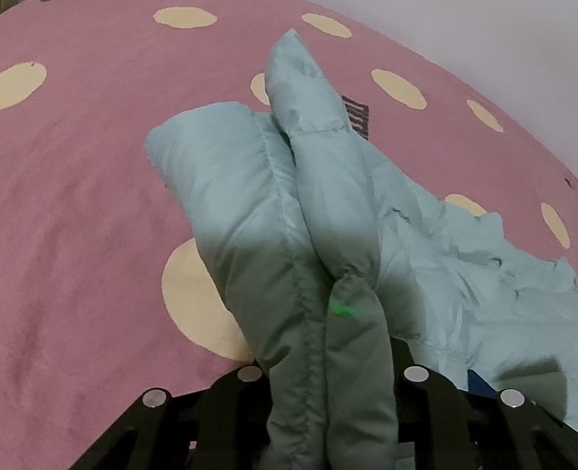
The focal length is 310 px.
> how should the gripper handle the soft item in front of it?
Pinch a raised fold gently and lift slowly so it doesn't snag or slip.
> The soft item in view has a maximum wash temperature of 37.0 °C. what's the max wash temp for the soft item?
37.0 °C
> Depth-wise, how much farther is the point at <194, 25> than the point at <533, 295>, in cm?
roughly 16.6 cm
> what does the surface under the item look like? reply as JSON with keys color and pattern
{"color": "dusty pink", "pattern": "pale cream dots"}
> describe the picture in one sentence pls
A crumpled pale blue-green fabric item lies on a dotted pink surface, with dark gripper parts along the bottom edge.
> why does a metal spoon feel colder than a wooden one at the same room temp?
Metal conducts heat away from your hand faster than wood does.
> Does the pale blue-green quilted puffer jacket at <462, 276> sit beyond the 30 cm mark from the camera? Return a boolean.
false
